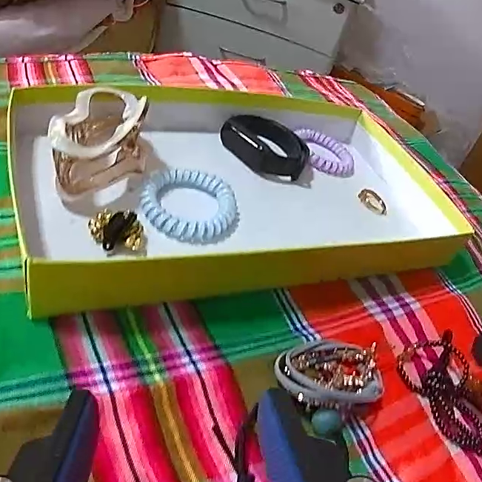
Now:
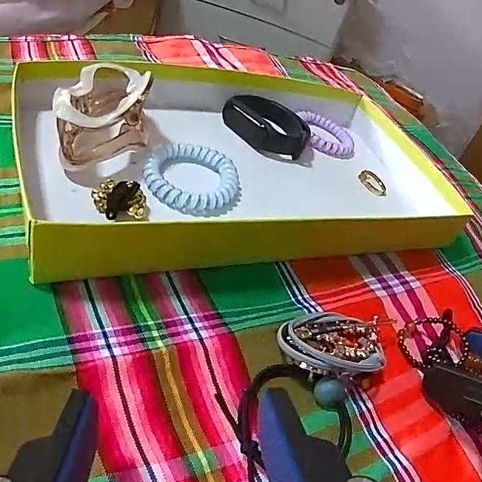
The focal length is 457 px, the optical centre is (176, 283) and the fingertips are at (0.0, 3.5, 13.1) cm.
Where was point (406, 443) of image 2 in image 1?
[403, 469]
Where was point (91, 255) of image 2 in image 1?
[88, 290]
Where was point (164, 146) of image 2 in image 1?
[161, 172]
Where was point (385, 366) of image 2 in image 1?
[383, 394]
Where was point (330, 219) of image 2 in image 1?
[329, 246]
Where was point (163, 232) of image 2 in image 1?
[160, 265]
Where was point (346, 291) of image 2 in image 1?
[345, 316]
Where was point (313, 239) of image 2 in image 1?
[312, 265]
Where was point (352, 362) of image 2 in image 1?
[350, 393]
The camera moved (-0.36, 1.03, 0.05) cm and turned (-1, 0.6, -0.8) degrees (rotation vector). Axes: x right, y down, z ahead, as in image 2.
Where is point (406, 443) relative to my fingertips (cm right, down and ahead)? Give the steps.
In image 1: (403, 469)
Lens distortion: too large to triangulate
Depth by eye ~ 17.6 cm
Right of the camera ~ 10.3 cm
Down from the camera ~ 7.1 cm
From the fingertips = (right, down, depth) - fingertips = (10.3, 7.1, 17.6) - (0.0, 3.5, 13.1) = (10.3, 3.6, 4.5) cm
Between the fingers? no
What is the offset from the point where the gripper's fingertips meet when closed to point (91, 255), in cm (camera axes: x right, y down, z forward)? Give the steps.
In image 1: (88, 290)
Lens distortion: small
Corrected for the turn = (88, 290) rotated by (1, -0.6, 0.8) degrees = (83, 281)
Parallax in y = 281 - 255 = 26 px
Pixels from centre = 281 - 283 = -2 px
Depth = (focal length * move down - pixels from centre * move ahead) / parallax = (457 * 1.03 - (-2) * 0.05) / 26 = (470.71 - (-0.1)) / 26 = 470.81 / 26 = 18.1 cm
Right of the camera = (x - centre x) * depth / focal length = (91 - 176) * 18.1 / 457 = -3.4 cm
Down from the camera = (y - centre y) * depth / focal length = (255 - 283) * 18.1 / 457 = -1.1 cm
From the fingertips = (right, down, depth) - fingertips = (-3.4, -1.1, 18.1) - (0.0, 3.5, 13.1) = (-3.4, -4.6, 5.0) cm
Between the fingers? no
